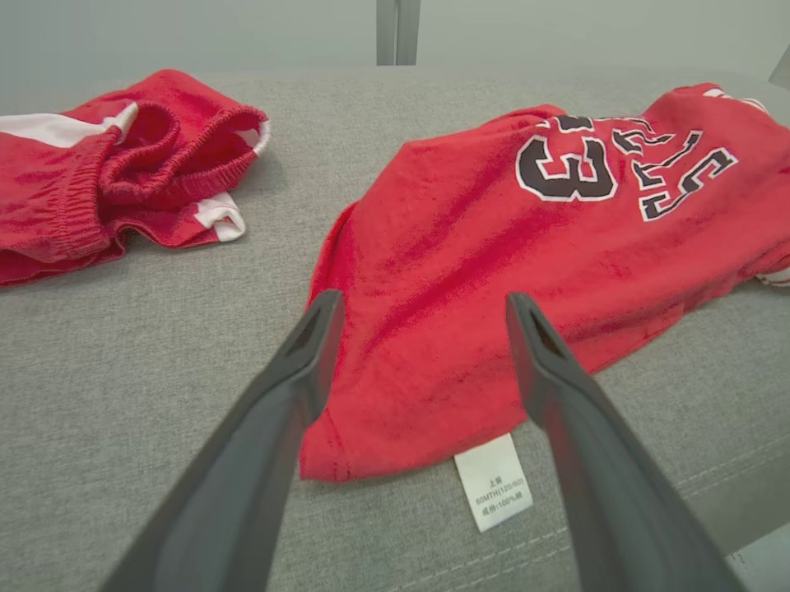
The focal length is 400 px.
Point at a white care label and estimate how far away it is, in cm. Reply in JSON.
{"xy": [493, 480], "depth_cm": 16.6}
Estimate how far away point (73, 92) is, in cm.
36.5
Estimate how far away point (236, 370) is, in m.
0.178
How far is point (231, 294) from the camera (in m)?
0.200
